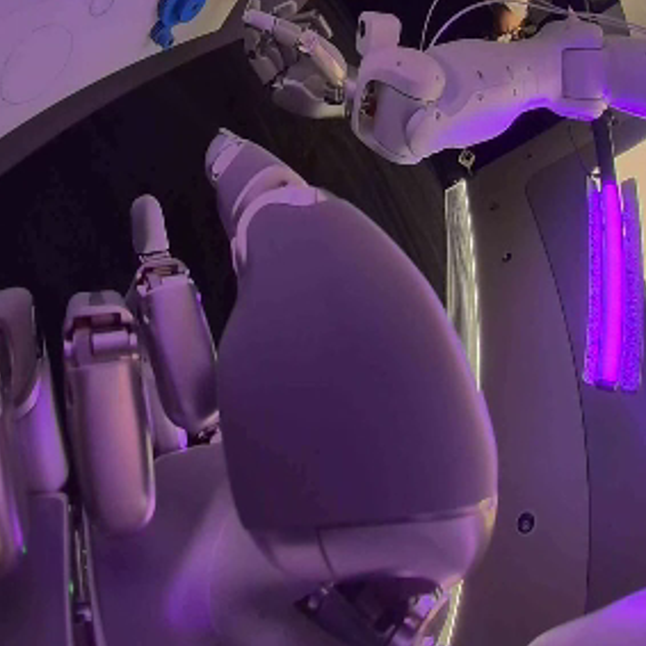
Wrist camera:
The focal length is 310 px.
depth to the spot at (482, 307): 1.89 m
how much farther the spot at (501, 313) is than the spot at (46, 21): 1.67 m
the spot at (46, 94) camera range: 0.15 m
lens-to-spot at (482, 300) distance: 1.92 m
